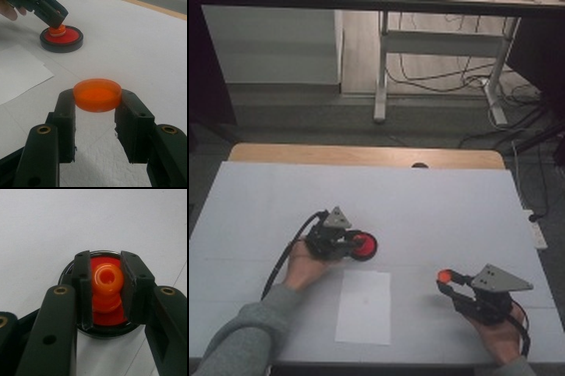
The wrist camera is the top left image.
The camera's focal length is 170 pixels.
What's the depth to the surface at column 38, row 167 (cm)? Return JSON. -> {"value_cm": 4.9}
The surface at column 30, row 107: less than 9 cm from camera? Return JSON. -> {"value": false}
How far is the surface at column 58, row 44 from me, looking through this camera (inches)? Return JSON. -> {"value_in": 9.6}
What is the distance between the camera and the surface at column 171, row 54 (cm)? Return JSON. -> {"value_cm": 27.2}
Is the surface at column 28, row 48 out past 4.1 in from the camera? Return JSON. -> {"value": true}
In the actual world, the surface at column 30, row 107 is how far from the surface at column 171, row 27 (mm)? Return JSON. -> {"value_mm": 308}
